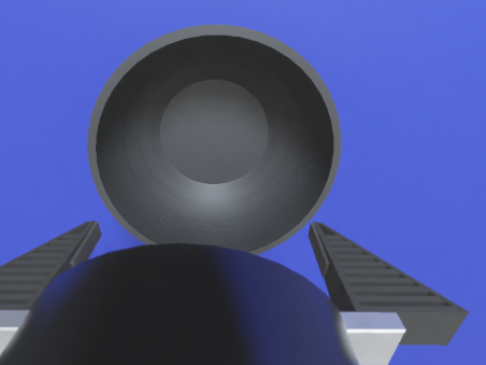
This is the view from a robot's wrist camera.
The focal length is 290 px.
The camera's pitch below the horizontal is 62 degrees.
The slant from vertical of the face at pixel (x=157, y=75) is 36 degrees.
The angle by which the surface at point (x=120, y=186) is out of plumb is 10 degrees.
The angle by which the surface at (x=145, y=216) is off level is 81 degrees.
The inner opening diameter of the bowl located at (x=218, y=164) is 6 in.
